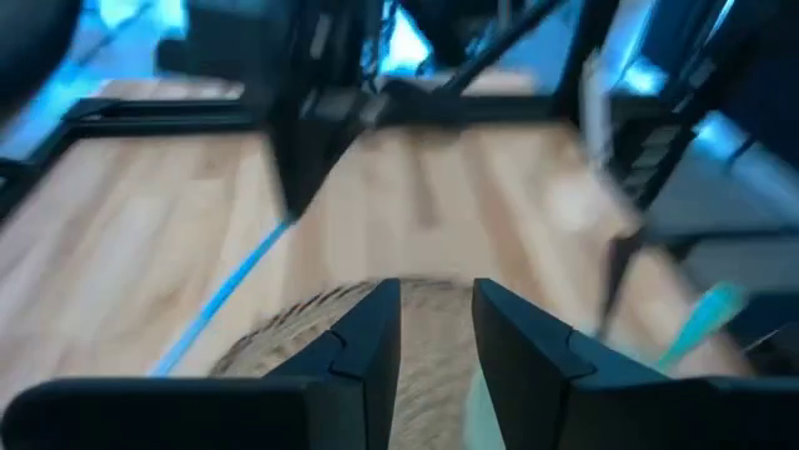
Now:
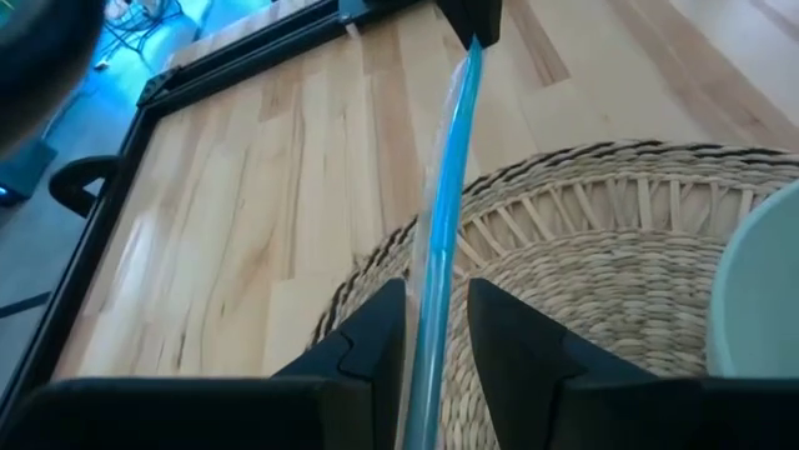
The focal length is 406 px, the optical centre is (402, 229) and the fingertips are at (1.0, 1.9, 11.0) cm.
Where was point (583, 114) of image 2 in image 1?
[441, 257]
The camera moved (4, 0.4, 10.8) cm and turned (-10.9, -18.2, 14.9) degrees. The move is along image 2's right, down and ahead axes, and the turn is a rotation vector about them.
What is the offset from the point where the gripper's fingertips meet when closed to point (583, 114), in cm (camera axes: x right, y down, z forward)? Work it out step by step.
In image 1: (441, 257)
Lens distortion: small
With the camera's turn undone = (441, 257) rotated by (10.9, 18.2, -14.9) degrees = (576, 149)
Disparity in y = 149 - 114 = 35 px
Pixels from centre = 149 - 229 = -80 px
Depth = (focal length * move down - pixels from centre * move ahead) / disparity = (406 * 0.4 - (-80) * 10.8) / 35 = (162.4 - (-864)) / 35 = 1026.4 / 35 = 29.3 cm
Right of the camera: about 13.3 cm
Down from the camera: about -8.4 cm
From the fingertips = (right, down, depth) - fingertips = (13.3, -8.4, 29.3) - (1.0, 1.9, 11.0) = (12.3, -10.3, 18.3) cm
Between the fingers? no
